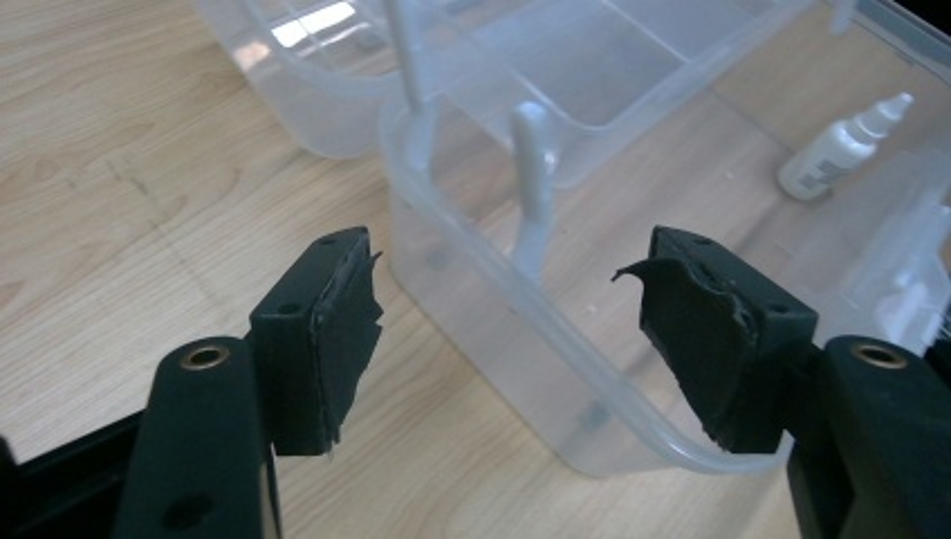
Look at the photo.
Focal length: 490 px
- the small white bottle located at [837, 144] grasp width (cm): 3
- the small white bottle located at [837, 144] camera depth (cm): 31
